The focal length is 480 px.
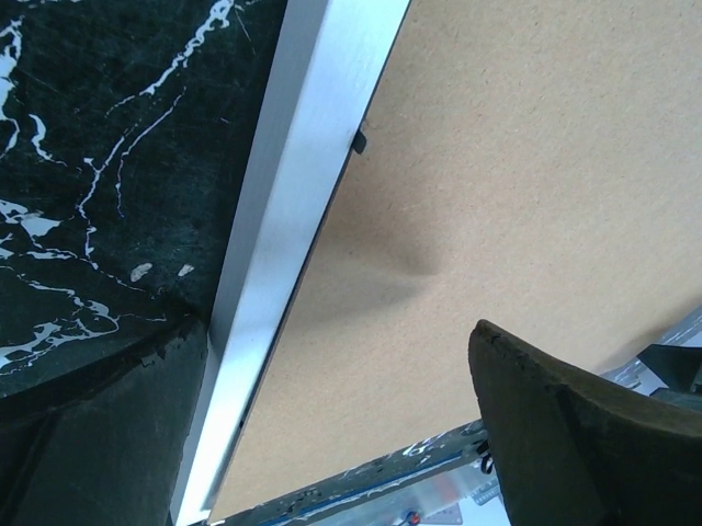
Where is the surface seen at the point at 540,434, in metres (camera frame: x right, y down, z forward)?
(0.038, 0.034, 0.095)

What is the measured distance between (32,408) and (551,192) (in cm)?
16.0

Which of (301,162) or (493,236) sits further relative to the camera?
(493,236)

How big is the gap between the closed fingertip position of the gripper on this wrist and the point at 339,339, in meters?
0.03

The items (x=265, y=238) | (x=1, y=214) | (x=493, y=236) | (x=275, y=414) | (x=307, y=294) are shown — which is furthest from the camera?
(x=275, y=414)

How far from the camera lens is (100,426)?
0.08 metres

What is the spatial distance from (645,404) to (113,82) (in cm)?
10.8

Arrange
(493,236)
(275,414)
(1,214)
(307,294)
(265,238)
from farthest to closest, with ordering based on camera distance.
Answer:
1. (275,414)
2. (493,236)
3. (307,294)
4. (265,238)
5. (1,214)

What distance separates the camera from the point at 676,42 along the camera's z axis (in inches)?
5.48

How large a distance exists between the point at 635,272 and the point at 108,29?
0.29m

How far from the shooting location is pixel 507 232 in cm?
17.4

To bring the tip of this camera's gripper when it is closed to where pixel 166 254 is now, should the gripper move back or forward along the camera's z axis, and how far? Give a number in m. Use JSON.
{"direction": "back", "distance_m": 0.028}

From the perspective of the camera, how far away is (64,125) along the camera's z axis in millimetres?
86

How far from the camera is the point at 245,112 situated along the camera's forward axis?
0.329 ft

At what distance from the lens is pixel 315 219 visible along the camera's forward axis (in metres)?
0.12

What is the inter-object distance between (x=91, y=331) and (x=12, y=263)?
0.03 m

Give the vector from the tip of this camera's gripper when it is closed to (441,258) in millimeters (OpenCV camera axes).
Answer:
(36, -21, 18)

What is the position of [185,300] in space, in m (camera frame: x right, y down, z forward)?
(-0.048, 0.011, 0.138)

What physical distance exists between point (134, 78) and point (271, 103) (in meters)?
0.03

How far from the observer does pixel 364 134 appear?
0.11m

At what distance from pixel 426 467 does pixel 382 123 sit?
511 mm

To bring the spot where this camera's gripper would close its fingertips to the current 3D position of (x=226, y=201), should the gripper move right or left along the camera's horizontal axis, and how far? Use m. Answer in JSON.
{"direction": "left", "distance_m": 0.026}

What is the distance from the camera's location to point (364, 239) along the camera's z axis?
0.458 feet

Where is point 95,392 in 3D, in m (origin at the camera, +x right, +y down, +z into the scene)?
(-0.045, 0.023, 0.083)

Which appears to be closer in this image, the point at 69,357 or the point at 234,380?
the point at 69,357

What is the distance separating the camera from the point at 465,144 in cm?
13.0

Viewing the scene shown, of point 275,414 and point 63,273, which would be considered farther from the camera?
point 275,414
